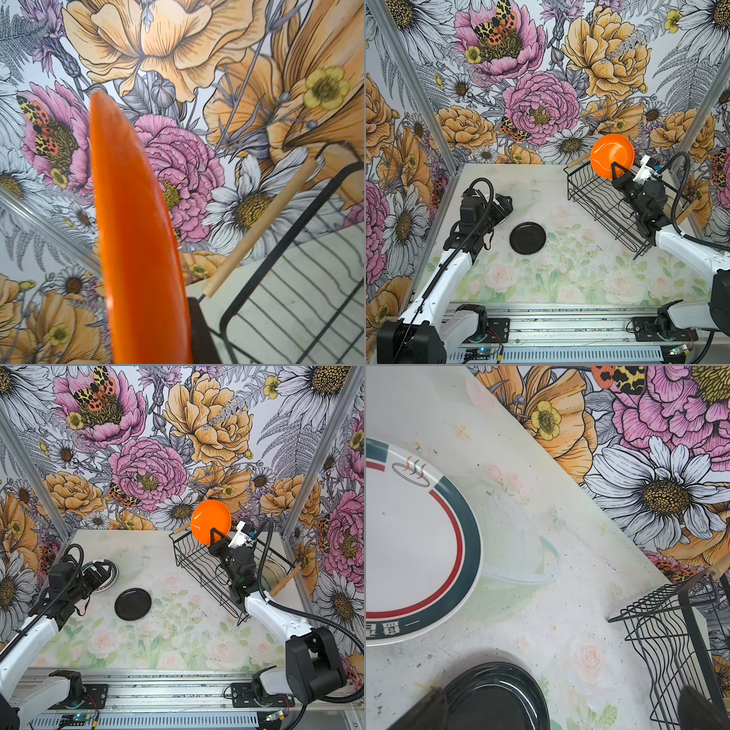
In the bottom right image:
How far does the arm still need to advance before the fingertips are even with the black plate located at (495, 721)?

Approx. 10 cm.

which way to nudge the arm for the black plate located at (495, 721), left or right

From what I can see, left.

